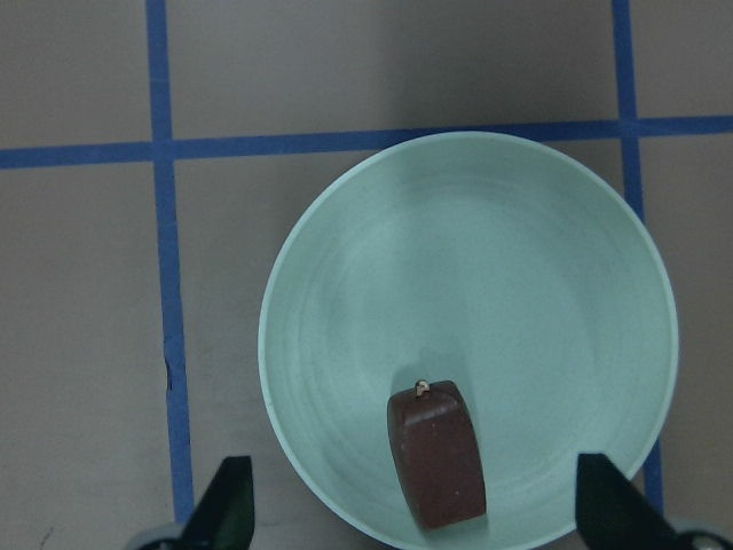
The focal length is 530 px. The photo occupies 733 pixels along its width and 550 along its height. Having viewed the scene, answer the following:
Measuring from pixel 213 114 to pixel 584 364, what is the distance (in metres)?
0.228

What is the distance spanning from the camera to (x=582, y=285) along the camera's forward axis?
27.3 centimetres

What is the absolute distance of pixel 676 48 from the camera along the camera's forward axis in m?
0.280

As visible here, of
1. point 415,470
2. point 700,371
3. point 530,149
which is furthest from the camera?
point 700,371

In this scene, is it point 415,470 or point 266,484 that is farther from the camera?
point 266,484

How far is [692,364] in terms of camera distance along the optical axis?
280 mm

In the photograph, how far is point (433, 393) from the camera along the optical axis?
234 mm

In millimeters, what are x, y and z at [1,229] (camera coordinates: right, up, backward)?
(-181, 22, -259)

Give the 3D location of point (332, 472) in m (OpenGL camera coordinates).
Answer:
(-0.018, -0.095, -0.253)

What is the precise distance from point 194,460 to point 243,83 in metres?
0.190

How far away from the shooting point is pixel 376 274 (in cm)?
26.6

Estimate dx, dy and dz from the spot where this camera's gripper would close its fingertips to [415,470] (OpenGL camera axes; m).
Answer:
(0.007, -0.026, -0.067)

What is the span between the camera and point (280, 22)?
0.877 feet

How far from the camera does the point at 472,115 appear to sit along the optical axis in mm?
273

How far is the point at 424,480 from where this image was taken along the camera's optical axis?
0.227 meters

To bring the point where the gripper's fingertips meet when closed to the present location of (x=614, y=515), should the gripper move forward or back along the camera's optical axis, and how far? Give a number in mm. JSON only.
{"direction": "back", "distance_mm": 39}

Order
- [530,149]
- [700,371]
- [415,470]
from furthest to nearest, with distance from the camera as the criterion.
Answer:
[700,371] → [530,149] → [415,470]

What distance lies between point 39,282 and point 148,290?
5.3cm

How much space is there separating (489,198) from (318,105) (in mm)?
99

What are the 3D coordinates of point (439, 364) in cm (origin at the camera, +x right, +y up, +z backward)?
(3.4, -4.6, -26.9)

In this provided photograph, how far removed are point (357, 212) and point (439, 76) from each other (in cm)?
8.4

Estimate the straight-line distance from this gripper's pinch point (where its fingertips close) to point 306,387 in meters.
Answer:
0.108

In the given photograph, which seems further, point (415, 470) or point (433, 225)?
point (433, 225)

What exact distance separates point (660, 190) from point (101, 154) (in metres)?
0.287

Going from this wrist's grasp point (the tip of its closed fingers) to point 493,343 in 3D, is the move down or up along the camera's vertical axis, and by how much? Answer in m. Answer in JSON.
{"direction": "up", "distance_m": 0.023}

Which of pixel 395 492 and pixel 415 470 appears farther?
pixel 395 492

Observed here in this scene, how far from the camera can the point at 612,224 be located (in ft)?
0.853
